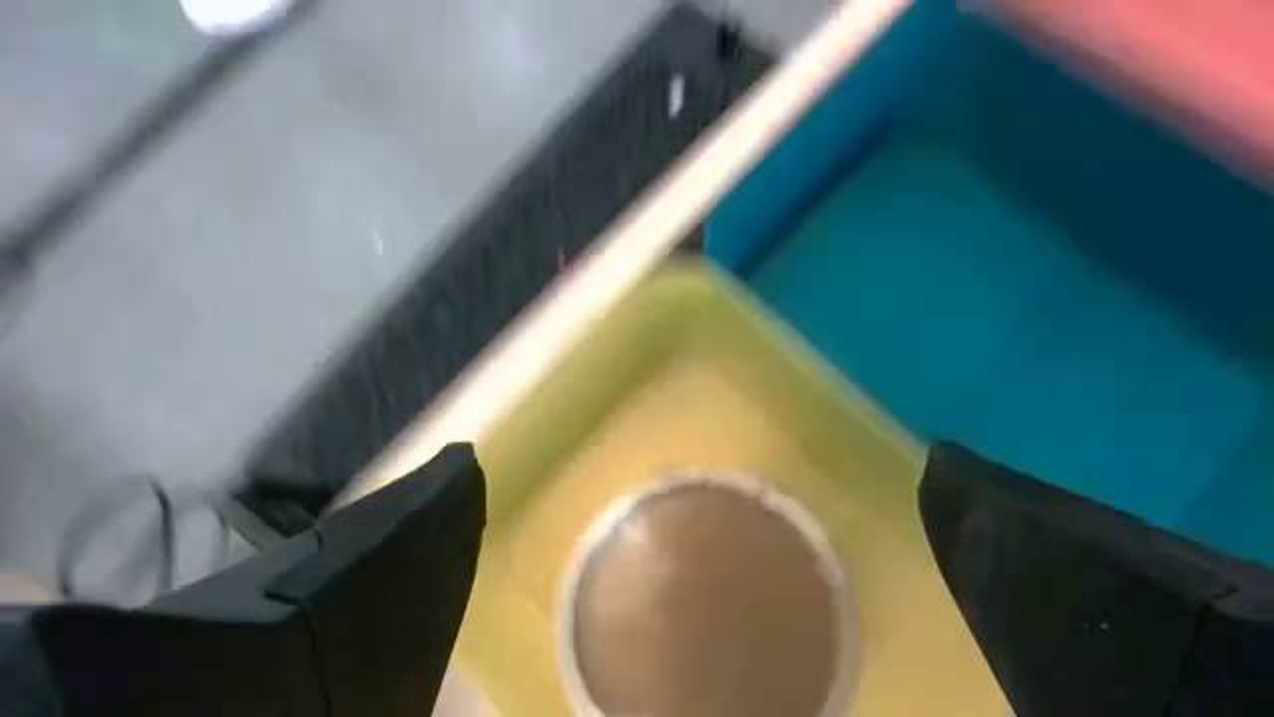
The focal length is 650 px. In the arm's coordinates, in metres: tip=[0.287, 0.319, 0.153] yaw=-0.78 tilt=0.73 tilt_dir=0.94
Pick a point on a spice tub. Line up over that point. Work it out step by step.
Spice tub: pixel (711, 596)
Going straight down, the gripper lands at: (707, 497)
Gap right in the picture ≈ 0.001 m
Gap up in the picture ≈ -0.019 m
Picture right, in the arm's axes = (cos(yaw), sin(yaw)) = (cos(-0.78), sin(-0.78)) = (0.711, -0.703)
Picture up, in the arm's axes = (-sin(yaw), cos(yaw)) = (0.703, 0.711)
Move = gap right × picture right + gap up × picture up = 0.001 × (0.711, -0.703) + (-0.019) × (0.703, 0.711) = (-0.013, -0.014) m
Target = tip + move = (0.287, 0.319) + (-0.013, -0.014) = (0.274, 0.305) m
Length of the move = √((-0.013)² + (-0.014)²) = 0.019 m
Lined up already (within 0.02 m)? 0.019 < 0.02, so yes
